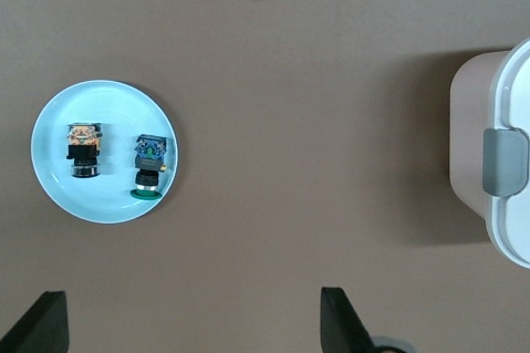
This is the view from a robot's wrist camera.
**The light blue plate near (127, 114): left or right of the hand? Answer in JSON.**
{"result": "left"}

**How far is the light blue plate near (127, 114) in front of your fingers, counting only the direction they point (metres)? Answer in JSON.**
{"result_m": 0.388}

